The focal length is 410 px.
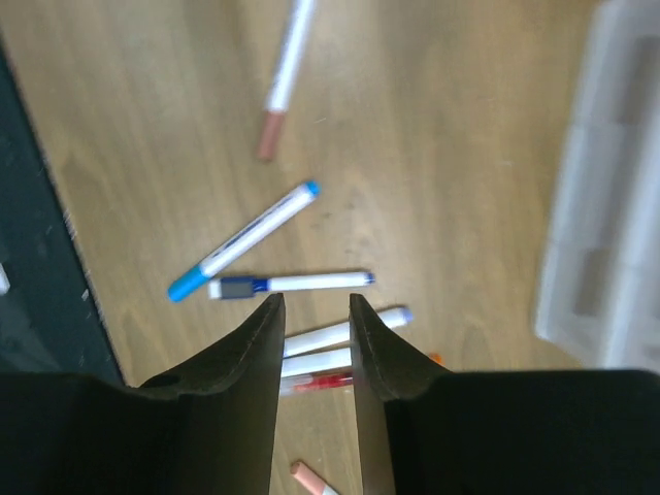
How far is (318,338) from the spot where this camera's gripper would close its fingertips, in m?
0.145

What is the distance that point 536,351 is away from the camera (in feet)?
1.031

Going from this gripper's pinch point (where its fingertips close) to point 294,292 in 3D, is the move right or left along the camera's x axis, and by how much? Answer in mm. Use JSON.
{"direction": "left", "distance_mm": 21}

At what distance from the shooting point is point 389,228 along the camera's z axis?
28.0 cm

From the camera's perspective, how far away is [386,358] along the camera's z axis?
87 mm

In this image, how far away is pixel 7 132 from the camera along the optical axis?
244 millimetres

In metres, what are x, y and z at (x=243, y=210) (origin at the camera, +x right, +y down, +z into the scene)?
(-0.059, -0.026, 0.268)

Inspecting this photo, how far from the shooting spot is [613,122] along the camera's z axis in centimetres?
23.8

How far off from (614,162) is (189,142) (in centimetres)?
25.8

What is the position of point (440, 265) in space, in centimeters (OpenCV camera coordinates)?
(7.7, 1.1, 29.0)

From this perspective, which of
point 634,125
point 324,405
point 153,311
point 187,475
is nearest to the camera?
point 187,475

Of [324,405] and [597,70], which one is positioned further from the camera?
[324,405]

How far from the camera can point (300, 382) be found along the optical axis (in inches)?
11.54

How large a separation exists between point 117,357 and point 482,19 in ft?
1.095

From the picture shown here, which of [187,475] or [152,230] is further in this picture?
[152,230]

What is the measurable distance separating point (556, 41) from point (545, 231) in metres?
0.126

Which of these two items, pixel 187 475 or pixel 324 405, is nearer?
pixel 187 475

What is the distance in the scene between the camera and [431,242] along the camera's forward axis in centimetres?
28.5

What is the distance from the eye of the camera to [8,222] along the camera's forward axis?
25.7 centimetres

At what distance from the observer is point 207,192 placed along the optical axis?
0.263 meters

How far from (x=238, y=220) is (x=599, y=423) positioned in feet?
0.834

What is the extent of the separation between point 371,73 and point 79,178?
0.196 metres

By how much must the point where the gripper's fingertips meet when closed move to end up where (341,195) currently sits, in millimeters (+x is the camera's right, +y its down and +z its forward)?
(12, -56, 122)

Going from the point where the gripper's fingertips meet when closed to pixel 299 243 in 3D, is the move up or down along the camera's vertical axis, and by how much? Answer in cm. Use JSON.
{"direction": "up", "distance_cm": 2.4}

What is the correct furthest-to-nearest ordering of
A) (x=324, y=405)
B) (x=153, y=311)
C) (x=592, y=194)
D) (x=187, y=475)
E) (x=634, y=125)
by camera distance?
(x=324, y=405) → (x=153, y=311) → (x=592, y=194) → (x=634, y=125) → (x=187, y=475)

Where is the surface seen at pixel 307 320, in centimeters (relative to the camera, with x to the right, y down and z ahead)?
(-1.8, 5.1, 29.1)

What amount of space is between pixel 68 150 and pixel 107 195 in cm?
3.5
